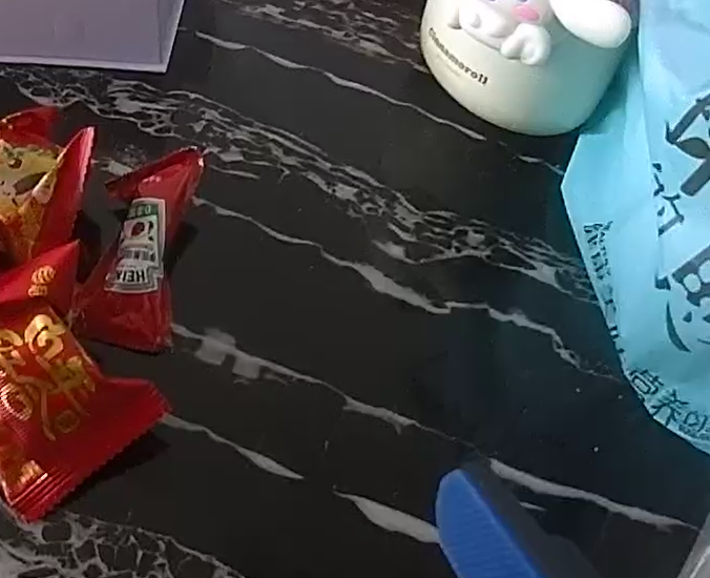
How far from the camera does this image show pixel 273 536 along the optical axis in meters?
0.174

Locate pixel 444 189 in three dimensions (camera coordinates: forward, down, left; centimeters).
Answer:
(26.8, -4.1, -3.9)

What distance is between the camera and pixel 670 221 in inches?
7.20

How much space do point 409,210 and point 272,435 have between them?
0.357 ft

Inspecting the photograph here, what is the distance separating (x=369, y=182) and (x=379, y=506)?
0.423 feet

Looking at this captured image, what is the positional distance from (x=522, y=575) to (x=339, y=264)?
0.516ft

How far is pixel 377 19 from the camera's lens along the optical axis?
332 millimetres

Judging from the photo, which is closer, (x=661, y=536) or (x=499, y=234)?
(x=661, y=536)

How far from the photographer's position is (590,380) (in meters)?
0.233

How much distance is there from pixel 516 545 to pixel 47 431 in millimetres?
124

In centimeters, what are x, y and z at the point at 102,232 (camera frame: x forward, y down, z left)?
(21.6, -2.0, 8.9)

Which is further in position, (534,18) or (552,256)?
(552,256)

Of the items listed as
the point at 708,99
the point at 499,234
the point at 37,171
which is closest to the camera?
the point at 708,99

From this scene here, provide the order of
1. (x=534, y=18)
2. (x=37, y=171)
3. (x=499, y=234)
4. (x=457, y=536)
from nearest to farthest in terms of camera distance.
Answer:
(x=457, y=536) < (x=37, y=171) < (x=534, y=18) < (x=499, y=234)

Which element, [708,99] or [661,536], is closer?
[708,99]

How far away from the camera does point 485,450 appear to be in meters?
0.207

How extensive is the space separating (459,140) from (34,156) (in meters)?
0.183

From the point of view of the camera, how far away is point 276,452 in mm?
189

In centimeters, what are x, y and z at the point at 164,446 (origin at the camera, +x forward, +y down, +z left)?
(18.0, 4.7, 5.5)

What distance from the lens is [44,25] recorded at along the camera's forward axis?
0.789 ft

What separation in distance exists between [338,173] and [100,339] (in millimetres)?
117

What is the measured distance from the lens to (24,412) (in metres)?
0.151

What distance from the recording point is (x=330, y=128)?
0.272 meters
